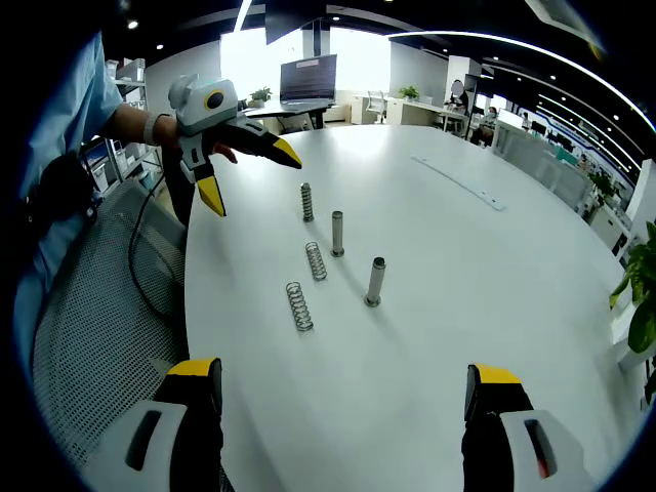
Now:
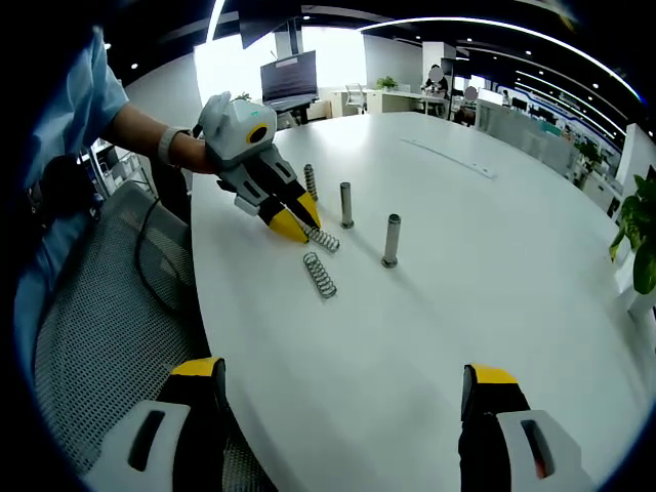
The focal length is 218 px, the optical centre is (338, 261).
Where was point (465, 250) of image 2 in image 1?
[455, 293]
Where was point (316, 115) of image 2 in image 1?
[335, 117]
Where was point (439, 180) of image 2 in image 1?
[443, 209]
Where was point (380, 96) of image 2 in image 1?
[401, 106]
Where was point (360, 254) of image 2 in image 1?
[344, 287]
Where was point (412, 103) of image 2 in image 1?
[432, 116]
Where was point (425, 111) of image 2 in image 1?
[444, 125]
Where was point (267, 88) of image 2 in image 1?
[285, 87]
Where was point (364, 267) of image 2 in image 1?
[346, 302]
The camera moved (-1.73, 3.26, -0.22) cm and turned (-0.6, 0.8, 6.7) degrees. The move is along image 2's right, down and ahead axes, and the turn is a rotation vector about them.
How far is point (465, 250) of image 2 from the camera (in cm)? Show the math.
In image 1: (455, 293)
Lens distortion: too large to triangulate
Depth ≈ 23.3 cm
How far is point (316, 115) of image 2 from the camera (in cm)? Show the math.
In image 1: (335, 117)
Lens distortion: too large to triangulate
Depth ≈ 387.7 cm
